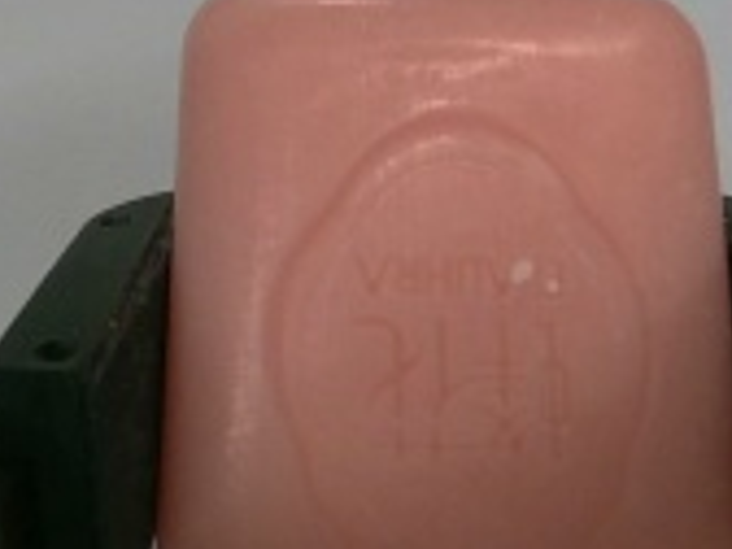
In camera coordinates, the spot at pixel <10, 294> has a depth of 0.172 metres.
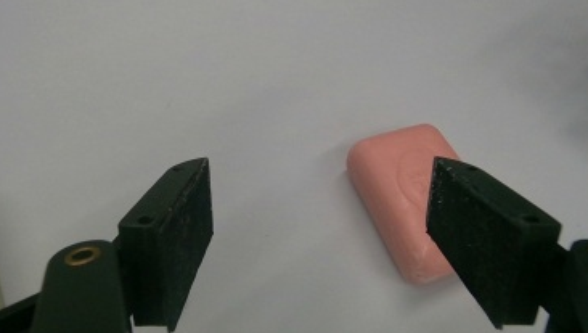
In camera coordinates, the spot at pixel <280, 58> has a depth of 0.258 metres.
